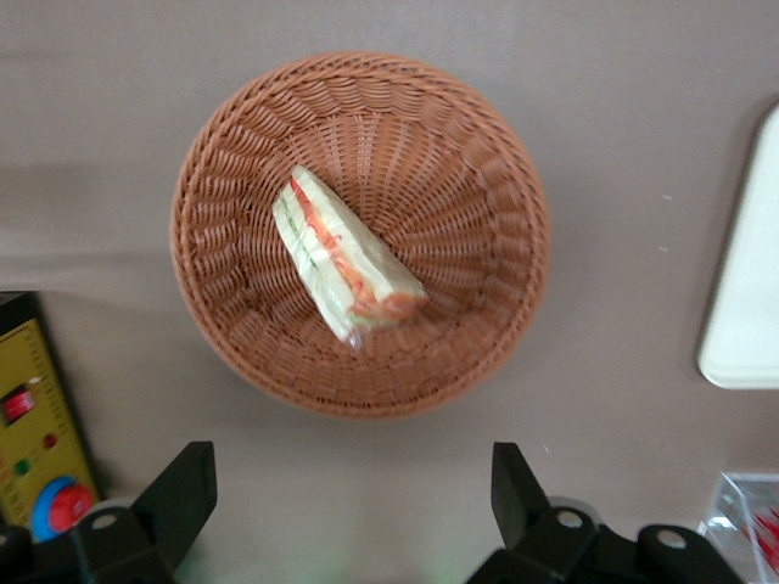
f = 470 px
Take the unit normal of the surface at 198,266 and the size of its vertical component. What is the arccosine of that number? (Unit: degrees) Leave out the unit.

60

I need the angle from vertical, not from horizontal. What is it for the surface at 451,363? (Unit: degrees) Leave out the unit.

29

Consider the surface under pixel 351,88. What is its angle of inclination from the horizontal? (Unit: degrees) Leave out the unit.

61

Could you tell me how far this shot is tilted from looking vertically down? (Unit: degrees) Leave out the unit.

22

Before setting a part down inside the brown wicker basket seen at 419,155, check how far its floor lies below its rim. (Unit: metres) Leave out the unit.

0.044

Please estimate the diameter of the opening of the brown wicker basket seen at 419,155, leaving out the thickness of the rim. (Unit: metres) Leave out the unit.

0.273

